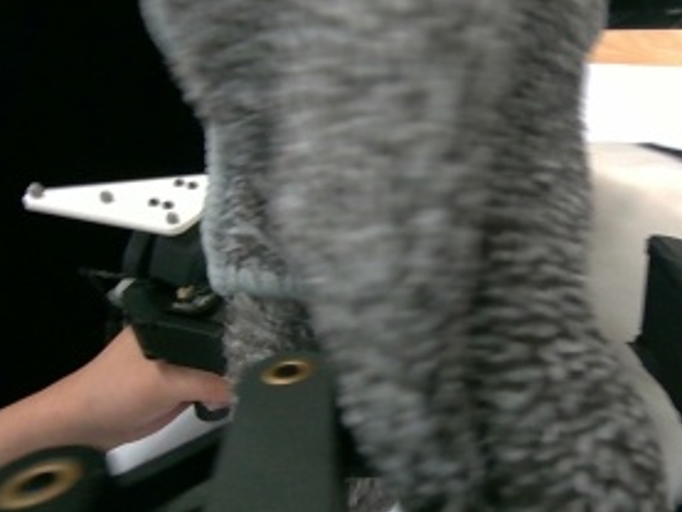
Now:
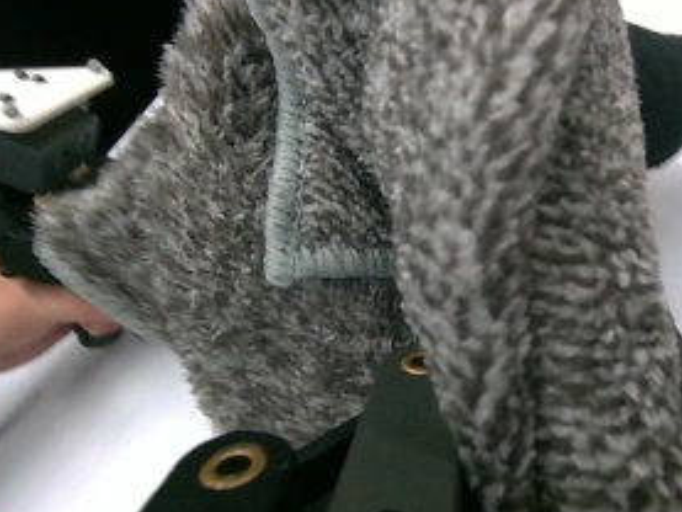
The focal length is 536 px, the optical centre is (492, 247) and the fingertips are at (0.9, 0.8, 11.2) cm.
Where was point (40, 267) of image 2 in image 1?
[179, 351]
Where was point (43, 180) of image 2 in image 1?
[187, 275]
